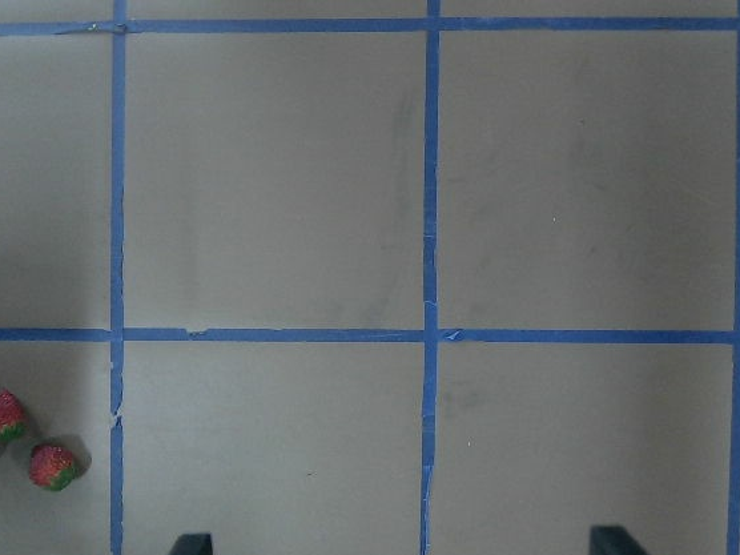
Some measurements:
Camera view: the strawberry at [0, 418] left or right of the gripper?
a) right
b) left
b) left
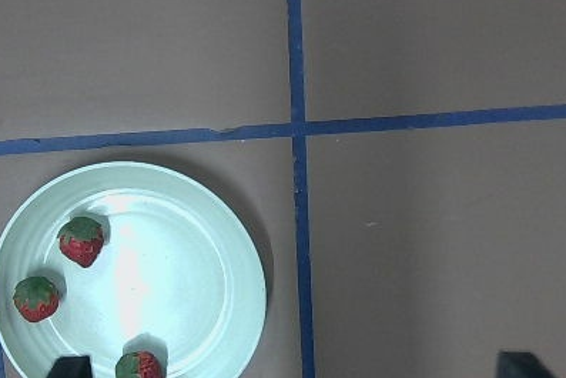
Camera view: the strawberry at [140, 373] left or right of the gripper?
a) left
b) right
a) left
